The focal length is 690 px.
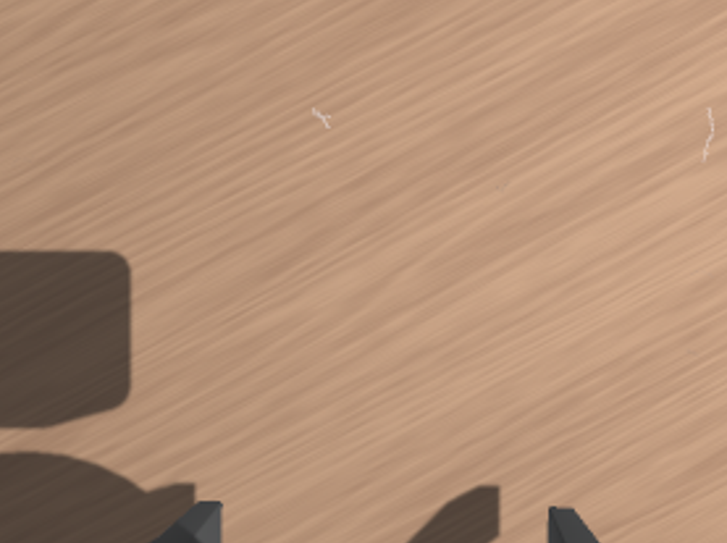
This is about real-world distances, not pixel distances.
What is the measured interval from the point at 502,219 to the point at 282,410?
0.264 ft

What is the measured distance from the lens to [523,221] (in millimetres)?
188

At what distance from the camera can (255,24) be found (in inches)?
7.41

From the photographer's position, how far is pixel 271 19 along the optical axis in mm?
188

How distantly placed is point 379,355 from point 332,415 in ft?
0.069

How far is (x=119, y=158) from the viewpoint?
0.631 feet

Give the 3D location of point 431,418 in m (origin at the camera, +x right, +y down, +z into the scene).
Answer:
(0.019, 0.041, 0.193)

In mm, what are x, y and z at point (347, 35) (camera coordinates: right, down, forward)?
(-4, -64, 187)

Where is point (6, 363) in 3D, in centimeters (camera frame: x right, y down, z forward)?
(-9.6, 2.5, 19.7)

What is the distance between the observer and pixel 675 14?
0.598 ft

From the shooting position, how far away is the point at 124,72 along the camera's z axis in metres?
0.191

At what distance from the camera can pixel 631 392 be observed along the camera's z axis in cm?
19.0

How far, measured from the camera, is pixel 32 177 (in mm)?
194

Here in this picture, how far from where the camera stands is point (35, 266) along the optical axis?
0.195 m
